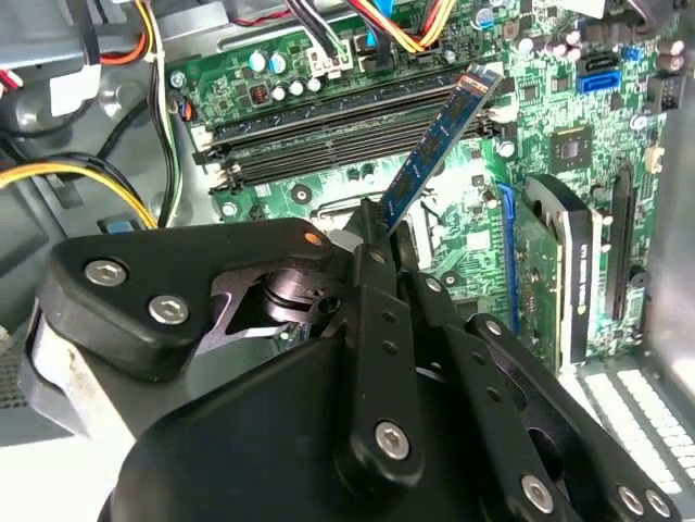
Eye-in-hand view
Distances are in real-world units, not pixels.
Q1. Compute the norm of the vector from point column 579, row 222 to point column 70, row 148.
A1. ~26.9 cm.

Q2. Estimate depth: point column 459, row 406.
A2. ~8.4 cm.

Q3. How far do you reckon point column 109, row 188 is from point column 459, row 406?
A3. ~25.0 cm.

Q4. Tell me the distance between point column 72, row 456 and point column 614, row 458.
A4. ~15.8 cm.

Q5. What is the depth value of point column 72, row 456?
A5. ~14.2 cm.

Q6. How far is point column 614, row 458 from where the picture was taken?
A6. ~8.9 cm.

Q7. Can you tell how far point column 109, row 188 is from the camera?
A7. ~25.8 cm.

